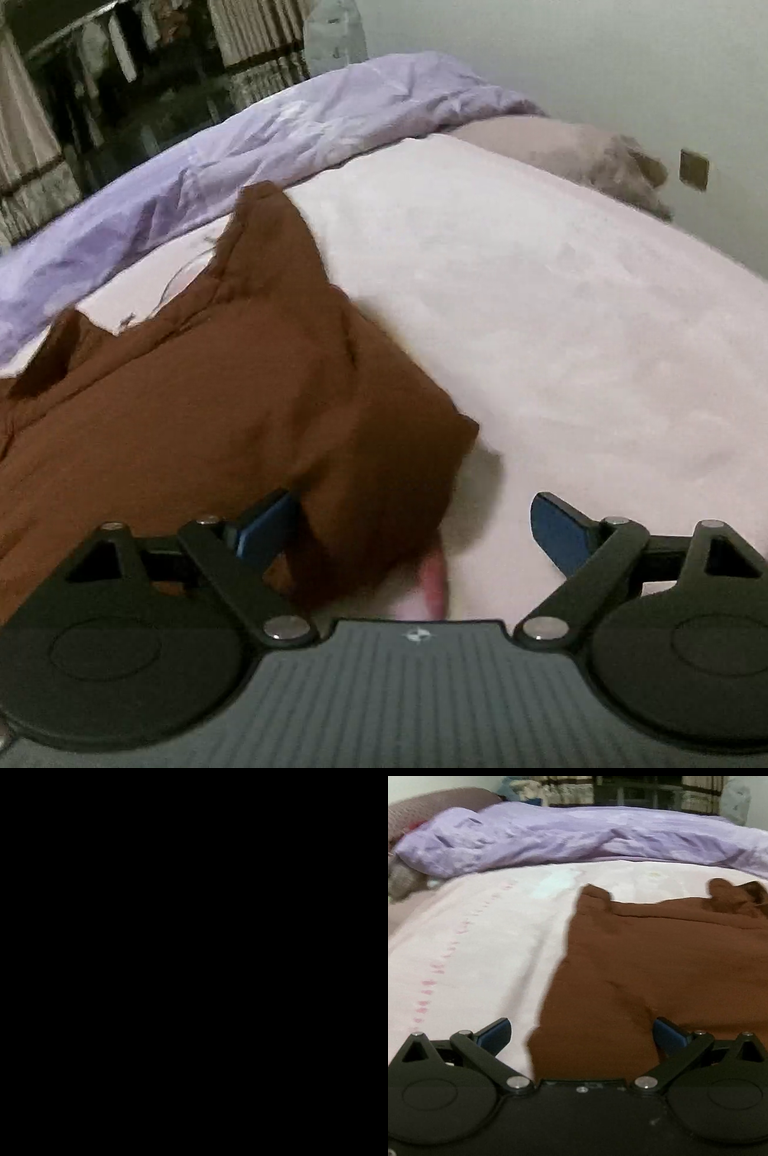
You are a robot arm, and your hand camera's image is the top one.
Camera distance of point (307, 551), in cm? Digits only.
13.5
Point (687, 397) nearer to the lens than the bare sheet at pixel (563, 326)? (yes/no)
yes
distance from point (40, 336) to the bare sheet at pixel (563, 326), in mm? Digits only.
657
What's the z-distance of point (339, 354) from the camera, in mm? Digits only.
182
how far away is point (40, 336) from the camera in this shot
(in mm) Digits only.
496
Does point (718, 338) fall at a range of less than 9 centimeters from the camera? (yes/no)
no
